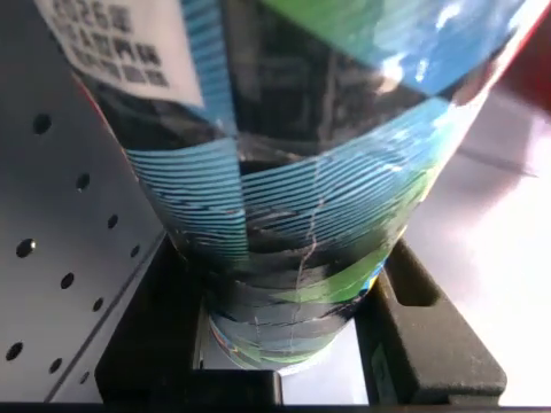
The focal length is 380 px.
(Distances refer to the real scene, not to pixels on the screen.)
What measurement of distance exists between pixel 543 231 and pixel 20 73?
0.878 ft

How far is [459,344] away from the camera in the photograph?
0.072m

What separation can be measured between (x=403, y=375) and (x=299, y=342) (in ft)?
0.098

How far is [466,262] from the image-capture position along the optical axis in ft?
0.711

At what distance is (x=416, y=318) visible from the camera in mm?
77

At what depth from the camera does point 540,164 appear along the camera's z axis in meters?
0.263

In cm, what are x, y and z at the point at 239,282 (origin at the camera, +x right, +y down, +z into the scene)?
(-0.7, 1.4, 6.9)

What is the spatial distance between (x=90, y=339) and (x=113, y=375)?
0.093m

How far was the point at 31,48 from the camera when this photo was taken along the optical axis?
0.262 ft

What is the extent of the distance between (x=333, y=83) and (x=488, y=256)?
0.219 m

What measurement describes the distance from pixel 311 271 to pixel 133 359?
0.036 metres

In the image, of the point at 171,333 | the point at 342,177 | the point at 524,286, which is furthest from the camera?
the point at 524,286

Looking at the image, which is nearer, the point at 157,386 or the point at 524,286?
the point at 157,386

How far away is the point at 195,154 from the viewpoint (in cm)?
4.5

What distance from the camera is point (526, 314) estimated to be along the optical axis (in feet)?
0.662

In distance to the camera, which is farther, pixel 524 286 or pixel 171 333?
pixel 524 286

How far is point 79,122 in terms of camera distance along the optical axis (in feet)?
0.326

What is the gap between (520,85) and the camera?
0.300 m

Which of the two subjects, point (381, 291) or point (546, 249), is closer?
point (381, 291)

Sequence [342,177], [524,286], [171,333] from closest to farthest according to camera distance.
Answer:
[342,177] < [171,333] < [524,286]

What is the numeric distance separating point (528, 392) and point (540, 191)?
0.423ft

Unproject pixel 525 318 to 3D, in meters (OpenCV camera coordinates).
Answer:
(0.128, 0.058, 0.201)

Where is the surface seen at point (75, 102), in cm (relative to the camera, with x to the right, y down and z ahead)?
(-5.4, -2.8, 9.6)
